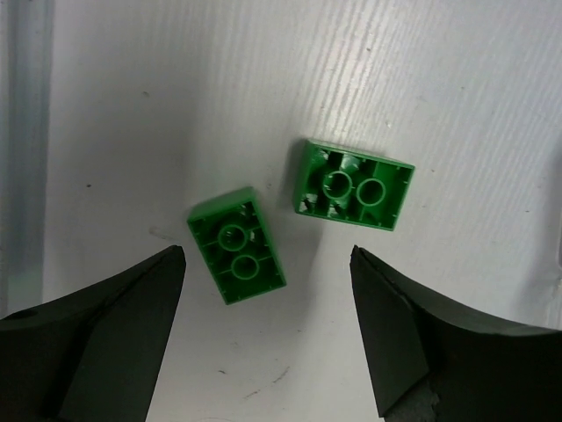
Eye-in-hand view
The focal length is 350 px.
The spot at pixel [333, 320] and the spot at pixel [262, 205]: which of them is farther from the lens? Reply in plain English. It's the spot at pixel [333, 320].
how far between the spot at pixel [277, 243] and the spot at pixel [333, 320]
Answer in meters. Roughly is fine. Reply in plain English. approx 0.06 metres
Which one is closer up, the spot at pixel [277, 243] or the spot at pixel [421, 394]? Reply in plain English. I'd say the spot at pixel [421, 394].
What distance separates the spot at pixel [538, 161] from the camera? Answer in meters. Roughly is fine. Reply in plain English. 0.18 metres from the camera.
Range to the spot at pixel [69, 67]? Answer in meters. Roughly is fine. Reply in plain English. About 0.15 metres from the camera.
